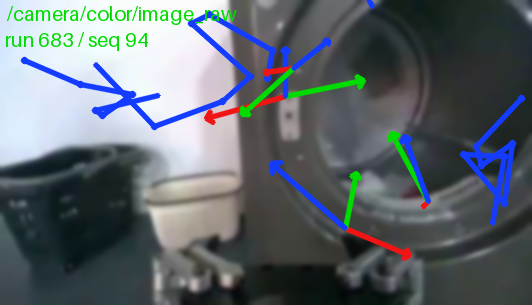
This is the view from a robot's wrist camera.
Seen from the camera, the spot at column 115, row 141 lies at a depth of 60.1 cm.
